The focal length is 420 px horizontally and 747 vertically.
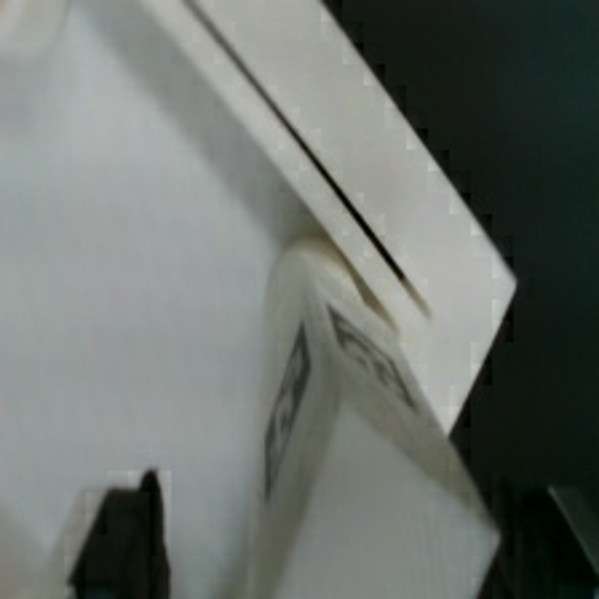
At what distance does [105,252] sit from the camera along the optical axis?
147 mm

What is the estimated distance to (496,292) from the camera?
0.137 m

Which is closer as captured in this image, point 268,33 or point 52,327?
point 268,33

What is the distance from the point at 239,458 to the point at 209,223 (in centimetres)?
5.3

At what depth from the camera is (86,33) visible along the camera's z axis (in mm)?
135

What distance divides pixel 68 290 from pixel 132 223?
0.086ft

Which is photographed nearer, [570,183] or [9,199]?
[9,199]

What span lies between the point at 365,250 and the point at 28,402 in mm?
123

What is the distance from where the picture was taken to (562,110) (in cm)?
15.7

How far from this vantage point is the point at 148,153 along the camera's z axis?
0.143 m

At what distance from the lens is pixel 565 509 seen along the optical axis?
7.5 cm

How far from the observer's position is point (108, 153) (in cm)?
14.1

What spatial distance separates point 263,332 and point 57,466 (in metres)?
0.081

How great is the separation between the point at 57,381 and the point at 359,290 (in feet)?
0.357

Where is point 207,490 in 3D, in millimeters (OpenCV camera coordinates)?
(-38, 43, 165)

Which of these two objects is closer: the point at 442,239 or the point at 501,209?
the point at 442,239

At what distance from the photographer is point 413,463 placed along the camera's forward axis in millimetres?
68

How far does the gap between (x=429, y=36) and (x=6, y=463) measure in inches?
6.88

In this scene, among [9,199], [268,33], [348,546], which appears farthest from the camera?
[9,199]

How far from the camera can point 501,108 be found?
0.154m

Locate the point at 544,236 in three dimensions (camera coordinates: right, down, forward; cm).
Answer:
(9.3, -1.3, 16.4)

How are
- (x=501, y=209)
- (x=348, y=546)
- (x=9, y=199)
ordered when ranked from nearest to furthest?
(x=348, y=546) < (x=9, y=199) < (x=501, y=209)

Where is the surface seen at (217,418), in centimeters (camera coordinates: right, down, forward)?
(-3.3, 2.7, 16.1)
